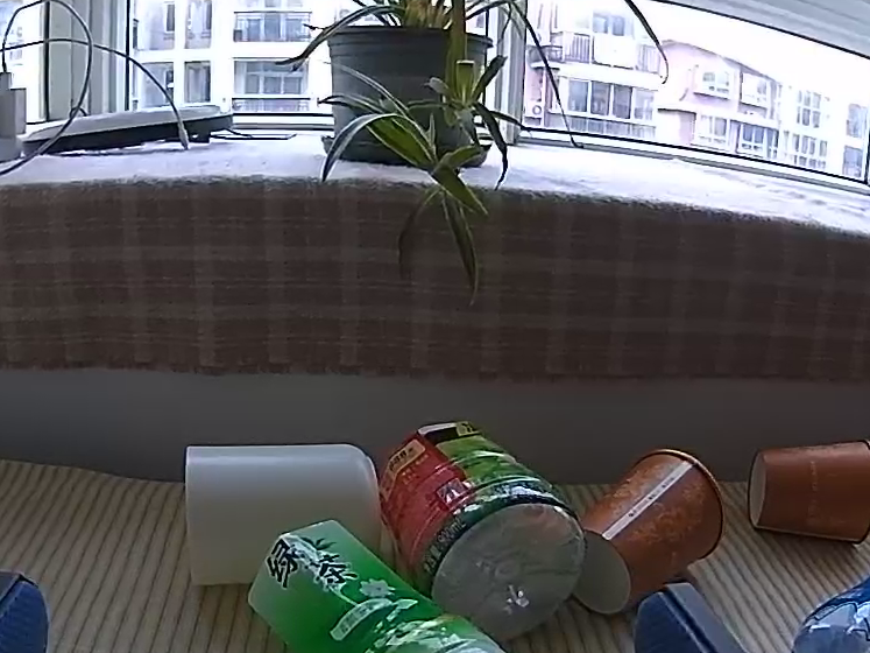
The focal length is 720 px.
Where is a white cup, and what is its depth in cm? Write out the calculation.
Location: (277, 506)
Opposite edges: (184, 517), (379, 512)
Size in pixels = sqrt((379 - 184)^2 + (517 - 512)^2) = 195 px
Actual size ≈ 9.4 cm
Depth = focal length * actual size / size in pixels = 720 * 9.4 / 195 = 34.7 cm
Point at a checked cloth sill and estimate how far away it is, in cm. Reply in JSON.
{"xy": [377, 281], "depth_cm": 46.5}
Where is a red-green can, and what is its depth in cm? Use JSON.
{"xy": [478, 532], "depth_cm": 30.0}
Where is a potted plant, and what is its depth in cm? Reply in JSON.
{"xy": [408, 70], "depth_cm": 52.2}
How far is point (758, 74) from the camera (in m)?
1.115
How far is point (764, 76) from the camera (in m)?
1.116
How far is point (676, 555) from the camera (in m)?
0.336
